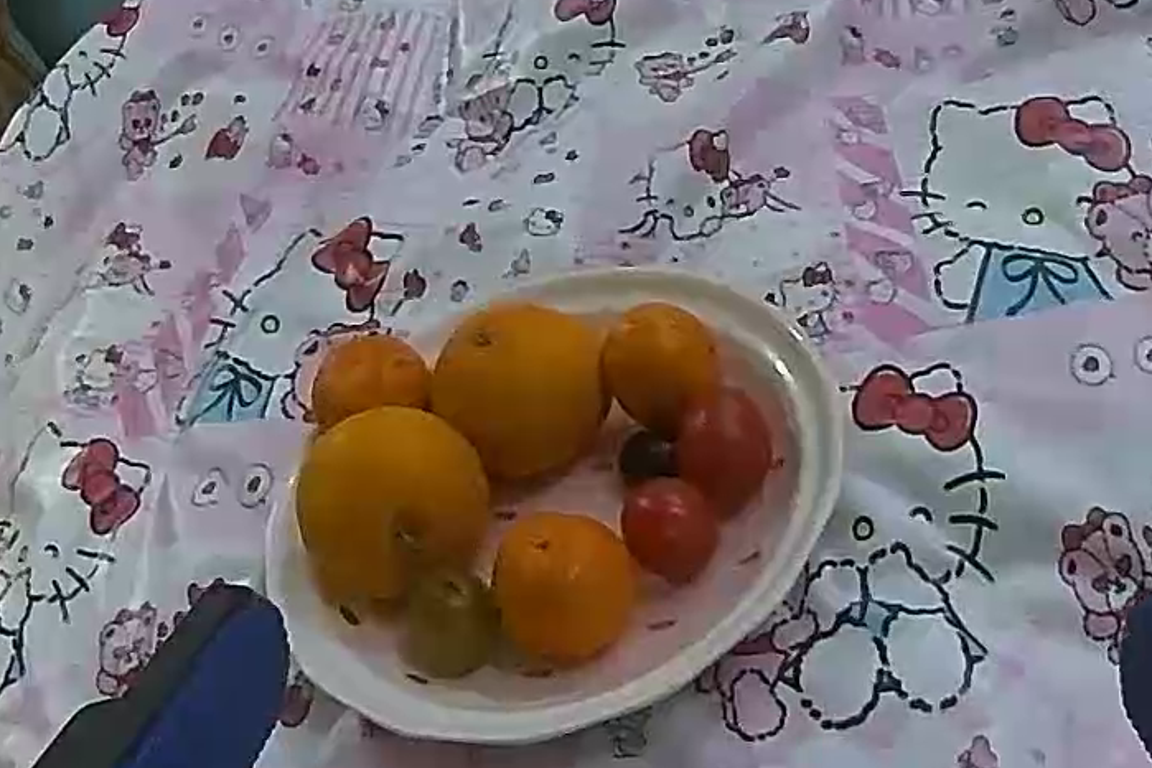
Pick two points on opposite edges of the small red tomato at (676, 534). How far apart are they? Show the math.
Actual span ≈ 3.1 cm
Edges: (633, 491), (706, 564)
Span in the image = √((706 - 633)² + (564 - 491)²) = 103 px
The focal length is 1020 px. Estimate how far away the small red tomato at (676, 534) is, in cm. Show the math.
Distance = focal length × actual span / span in the image = 1020 × 3.1 / 103 = 30.7 cm
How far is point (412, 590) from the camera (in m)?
0.300
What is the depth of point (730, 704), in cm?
26.3
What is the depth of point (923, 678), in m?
0.255
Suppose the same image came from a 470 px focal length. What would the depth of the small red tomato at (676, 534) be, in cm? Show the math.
Distance = focal length × actual span / span in the image = 470 × 3.1 / 103 = 14.1 cm
